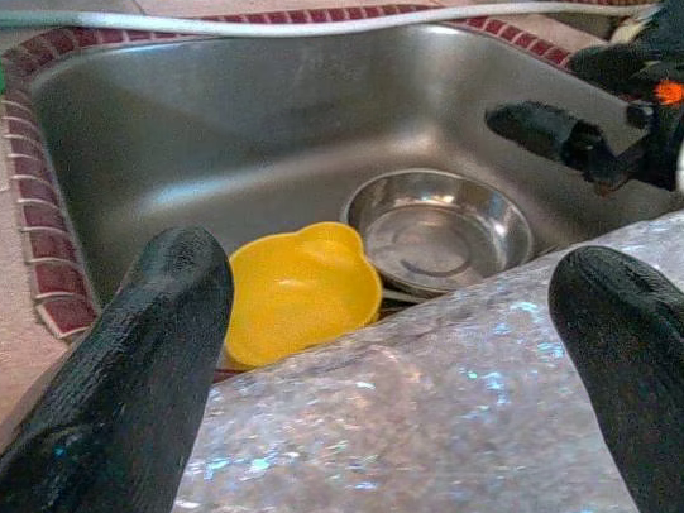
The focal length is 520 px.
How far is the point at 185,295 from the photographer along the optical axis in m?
0.080

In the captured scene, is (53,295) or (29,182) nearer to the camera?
(53,295)

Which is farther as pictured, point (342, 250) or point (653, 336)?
point (342, 250)

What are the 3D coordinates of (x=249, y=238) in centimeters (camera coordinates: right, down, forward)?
(-7.7, -1.5, 42.9)

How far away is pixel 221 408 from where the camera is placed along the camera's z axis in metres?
0.129

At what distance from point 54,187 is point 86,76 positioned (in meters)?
0.158

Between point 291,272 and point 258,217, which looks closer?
point 291,272

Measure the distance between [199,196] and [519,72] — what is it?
0.314 metres

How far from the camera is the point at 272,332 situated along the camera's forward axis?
1.047 ft

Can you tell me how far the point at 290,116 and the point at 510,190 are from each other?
8.90 inches

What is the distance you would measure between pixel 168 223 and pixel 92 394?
0.385 metres

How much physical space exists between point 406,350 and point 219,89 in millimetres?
337

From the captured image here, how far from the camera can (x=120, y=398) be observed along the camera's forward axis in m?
0.062

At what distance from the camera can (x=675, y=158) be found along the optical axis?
0.215 meters

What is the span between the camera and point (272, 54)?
0.422 meters

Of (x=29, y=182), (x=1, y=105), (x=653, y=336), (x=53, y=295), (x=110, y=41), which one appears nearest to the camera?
(x=653, y=336)

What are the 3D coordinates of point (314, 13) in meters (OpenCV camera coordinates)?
(-0.025, -0.216, 0.445)

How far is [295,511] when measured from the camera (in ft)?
0.373

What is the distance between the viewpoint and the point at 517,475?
4.87 inches

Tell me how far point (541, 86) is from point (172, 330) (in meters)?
0.456

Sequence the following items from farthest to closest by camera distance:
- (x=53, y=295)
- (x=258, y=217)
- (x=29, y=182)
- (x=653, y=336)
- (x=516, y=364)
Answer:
(x=258, y=217) → (x=29, y=182) → (x=53, y=295) → (x=516, y=364) → (x=653, y=336)

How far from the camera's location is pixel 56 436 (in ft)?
0.185

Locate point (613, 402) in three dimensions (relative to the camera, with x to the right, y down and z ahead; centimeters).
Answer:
(4.4, 2.4, 8.2)
